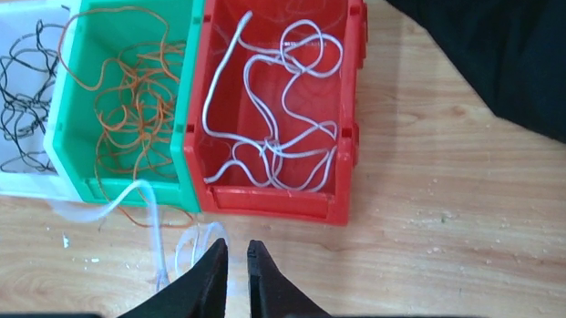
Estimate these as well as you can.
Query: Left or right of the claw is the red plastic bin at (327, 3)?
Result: Right
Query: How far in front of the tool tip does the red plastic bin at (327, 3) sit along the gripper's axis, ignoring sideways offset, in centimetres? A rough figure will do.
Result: 23 centimetres
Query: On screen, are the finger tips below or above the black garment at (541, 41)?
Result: Below
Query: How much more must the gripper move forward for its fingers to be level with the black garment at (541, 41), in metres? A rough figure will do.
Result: 0.16 metres
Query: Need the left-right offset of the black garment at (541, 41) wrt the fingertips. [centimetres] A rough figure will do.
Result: Right: 19 centimetres
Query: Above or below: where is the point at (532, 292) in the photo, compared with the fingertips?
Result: Below
